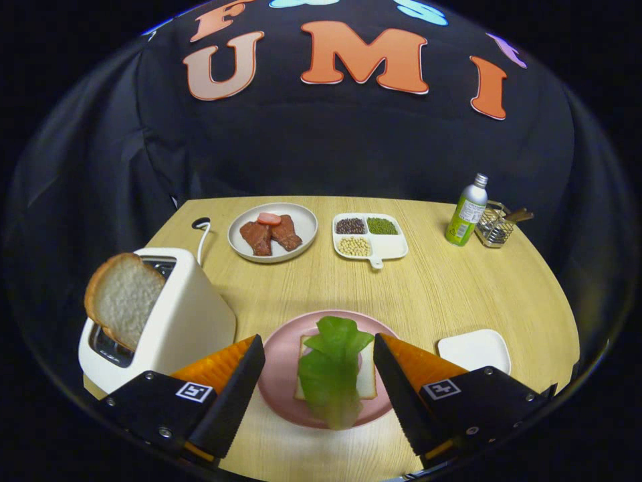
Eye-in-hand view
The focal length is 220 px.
depth check: pixel [334, 92] vs the bread @ [368, 381], which is farther
Given pixel [334, 92] and the bread @ [368, 381], the farther one from the lens is pixel [334, 92].
Out of pixel [479, 282] and the greens @ [332, 365], which is closer in?
Comparing how far pixel [479, 282] and the greens @ [332, 365] are from the camera, the nearer is the greens @ [332, 365].
How far away does pixel [187, 202] sit from the point where this was shot?
Judging by eye, pixel [187, 202] is 63.3cm from the camera.
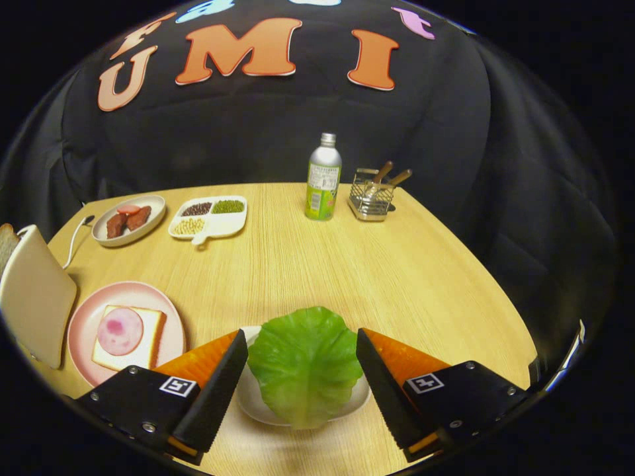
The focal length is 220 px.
depth check: pixel [450, 219] vs pixel [305, 94], which is farther
Given pixel [450, 219] and pixel [305, 94], the farther one from the lens is pixel [450, 219].
Out of pixel [223, 153] and the small white plate @ [253, 400], which is closer in?
Comparing how far pixel [223, 153] and the small white plate @ [253, 400] are from the camera, the nearer is the small white plate @ [253, 400].
How far away does the ruffled green lettuce leaf @ [303, 369] sit from the point where this was shot?
Judging by eye, the ruffled green lettuce leaf @ [303, 369] is 15.2cm from the camera.
